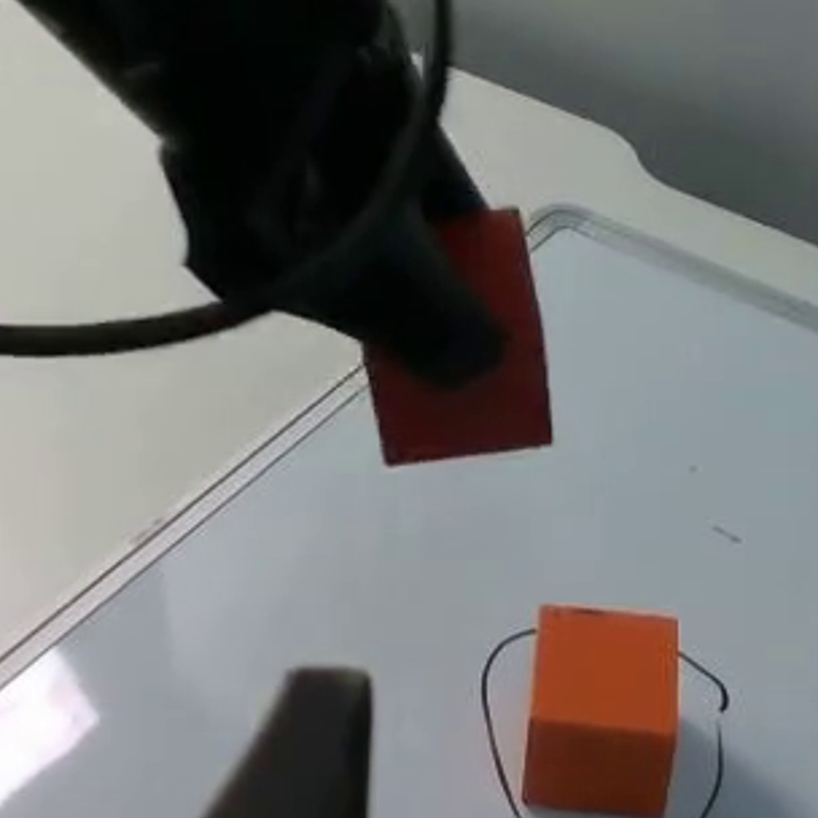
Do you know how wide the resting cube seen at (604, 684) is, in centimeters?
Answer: 4.8 cm.
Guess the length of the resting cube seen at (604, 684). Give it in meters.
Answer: 0.068 m.
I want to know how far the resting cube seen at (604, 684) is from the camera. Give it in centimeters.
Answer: 54.4 cm.
